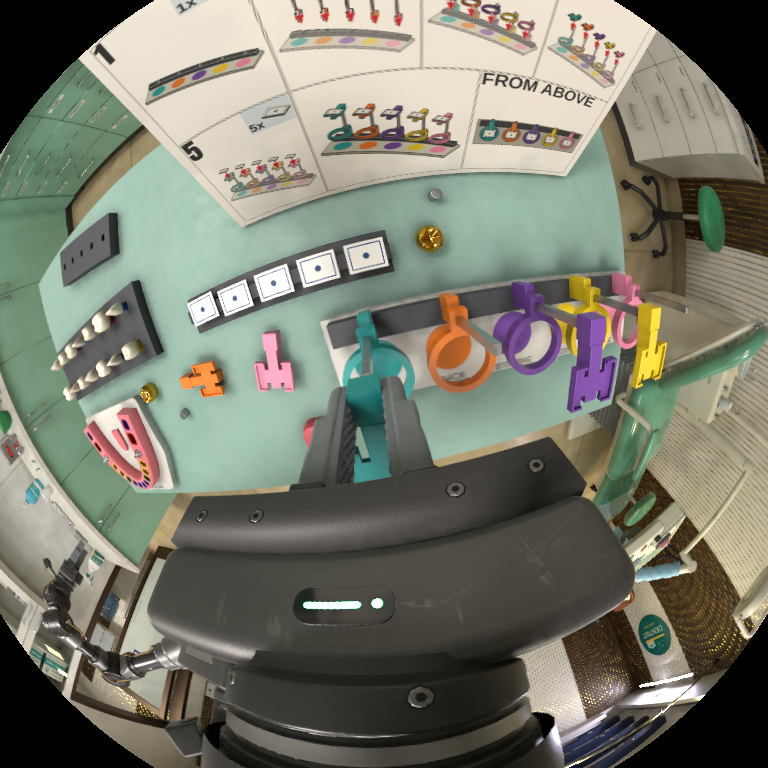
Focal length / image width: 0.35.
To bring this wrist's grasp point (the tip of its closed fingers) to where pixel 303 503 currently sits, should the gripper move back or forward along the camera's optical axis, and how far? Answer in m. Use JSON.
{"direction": "back", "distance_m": 0.091}

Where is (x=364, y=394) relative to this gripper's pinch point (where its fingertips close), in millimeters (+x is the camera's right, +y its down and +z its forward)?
(-1, -2, -19)

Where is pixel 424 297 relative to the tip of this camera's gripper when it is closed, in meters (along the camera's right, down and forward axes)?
(0.054, -0.105, 0.140)

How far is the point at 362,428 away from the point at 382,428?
1.1cm

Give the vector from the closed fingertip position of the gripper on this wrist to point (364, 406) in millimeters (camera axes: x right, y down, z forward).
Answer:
(-1, 4, -16)

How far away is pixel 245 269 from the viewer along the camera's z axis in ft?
0.907

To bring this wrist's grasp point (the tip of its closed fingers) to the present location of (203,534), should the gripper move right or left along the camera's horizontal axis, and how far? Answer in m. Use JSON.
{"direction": "left", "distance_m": 0.040}

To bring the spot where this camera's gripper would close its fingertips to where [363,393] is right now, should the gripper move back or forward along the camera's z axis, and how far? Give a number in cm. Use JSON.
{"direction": "back", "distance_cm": 2.0}

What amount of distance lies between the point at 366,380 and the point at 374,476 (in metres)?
0.061

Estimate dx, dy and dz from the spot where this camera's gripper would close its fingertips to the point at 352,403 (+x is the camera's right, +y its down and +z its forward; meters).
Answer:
(-0.007, 0.003, -0.017)

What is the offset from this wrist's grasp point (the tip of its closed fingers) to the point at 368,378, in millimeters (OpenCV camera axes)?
(0, -10, -9)

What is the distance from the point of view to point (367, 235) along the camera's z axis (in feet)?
0.876

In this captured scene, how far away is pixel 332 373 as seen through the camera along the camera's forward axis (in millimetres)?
343

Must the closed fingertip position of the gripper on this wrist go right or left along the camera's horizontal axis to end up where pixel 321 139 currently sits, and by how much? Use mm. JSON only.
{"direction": "left", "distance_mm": 46}

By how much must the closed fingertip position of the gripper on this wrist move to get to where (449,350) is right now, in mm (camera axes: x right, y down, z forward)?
(89, -48, 169)

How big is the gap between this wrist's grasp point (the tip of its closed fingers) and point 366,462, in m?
0.039

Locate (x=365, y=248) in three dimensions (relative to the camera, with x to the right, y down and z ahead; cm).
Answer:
(-2.0, -14.4, 26.2)

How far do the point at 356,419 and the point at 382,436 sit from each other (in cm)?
1.8

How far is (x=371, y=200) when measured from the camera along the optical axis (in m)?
0.252

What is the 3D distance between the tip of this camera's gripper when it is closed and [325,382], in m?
0.208
